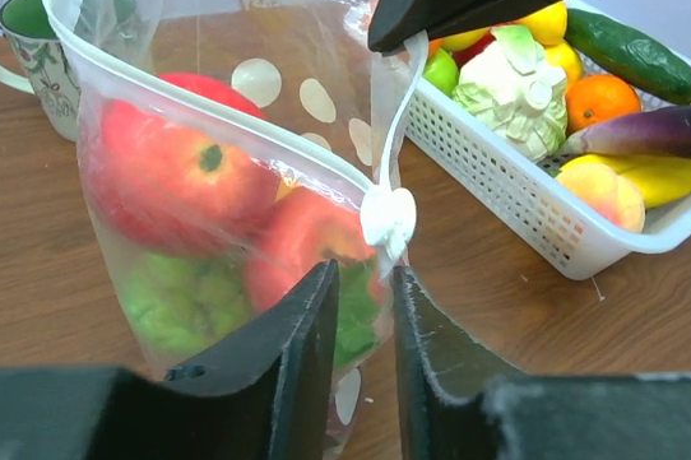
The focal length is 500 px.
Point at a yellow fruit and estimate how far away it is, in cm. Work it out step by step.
Location: (560, 56)
Edge pixels: (552, 45), (580, 78)
Size in the image = sqrt((580 - 552)**2 + (78 - 45)**2) = 43 px
Physical size ~ 4.6 cm
Distance = focal length * physical size / size in the image = 500 * 4.6 / 43 = 53.5 cm
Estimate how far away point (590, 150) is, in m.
0.47
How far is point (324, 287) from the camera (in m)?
0.13
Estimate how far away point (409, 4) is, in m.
0.20
